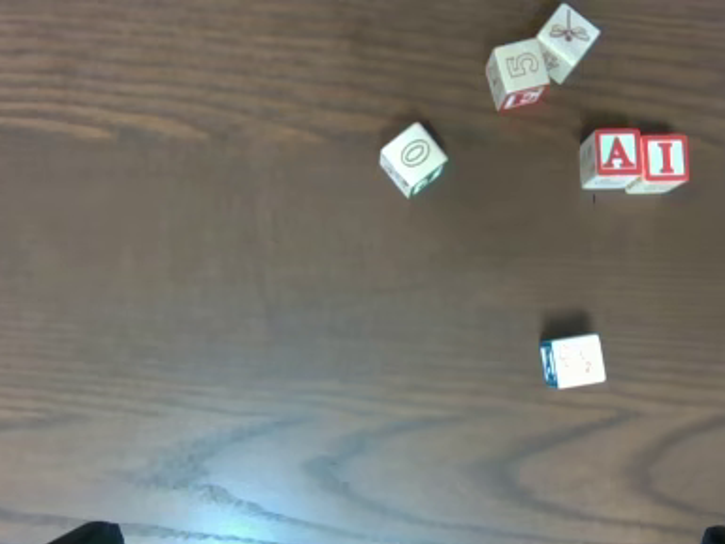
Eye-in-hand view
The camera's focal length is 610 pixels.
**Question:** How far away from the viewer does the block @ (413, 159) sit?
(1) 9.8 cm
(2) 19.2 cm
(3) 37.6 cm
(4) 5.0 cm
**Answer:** (3)

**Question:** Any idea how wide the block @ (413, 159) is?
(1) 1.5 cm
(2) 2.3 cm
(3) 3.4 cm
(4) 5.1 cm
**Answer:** (3)

